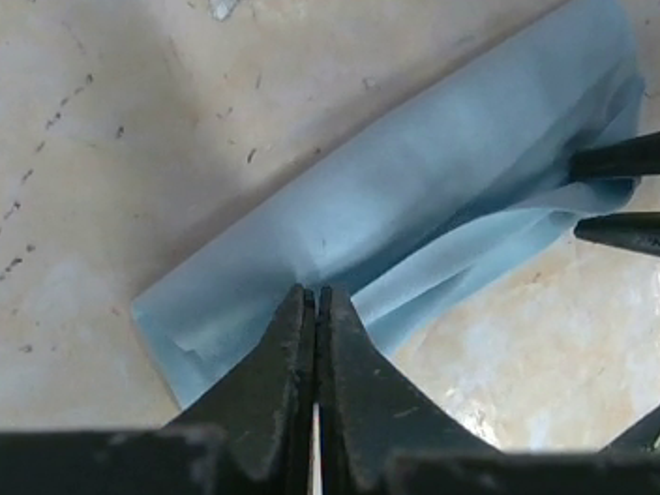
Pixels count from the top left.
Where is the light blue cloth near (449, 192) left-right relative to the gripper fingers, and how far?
right by 30 mm
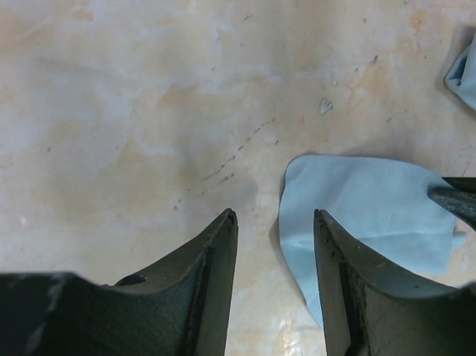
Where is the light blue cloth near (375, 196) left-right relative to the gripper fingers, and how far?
right by 62 mm
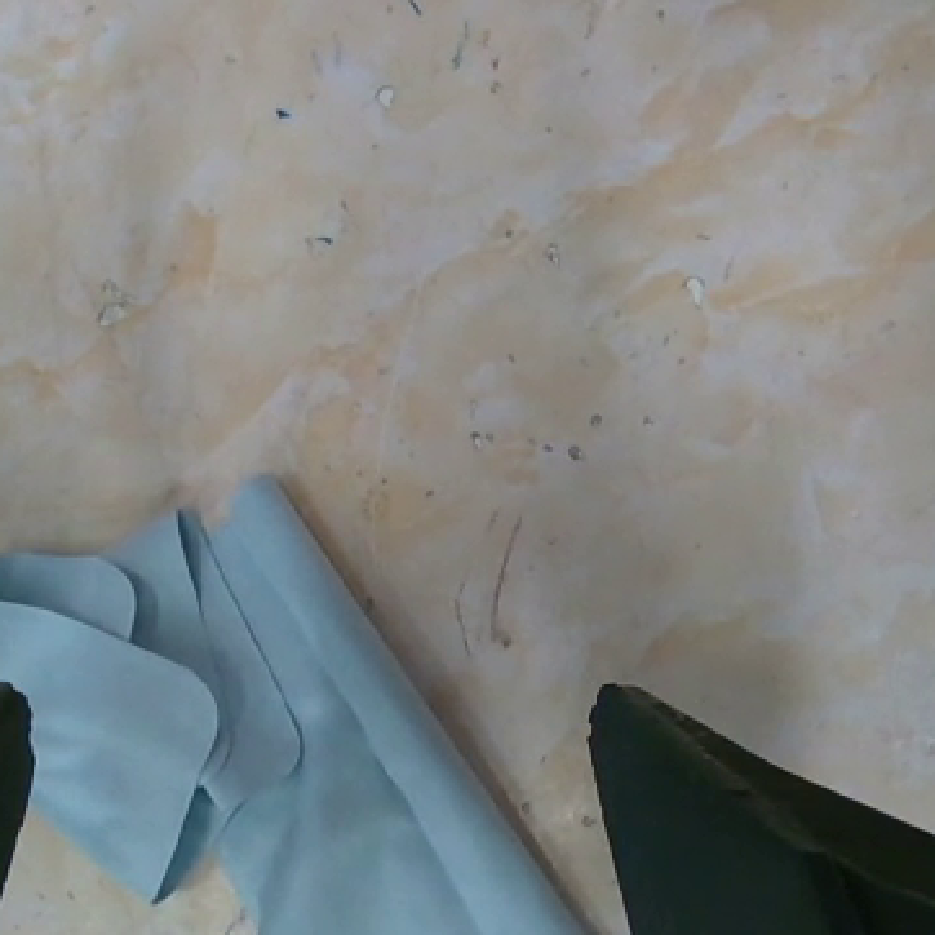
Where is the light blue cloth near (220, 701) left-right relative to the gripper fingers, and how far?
left by 23 mm
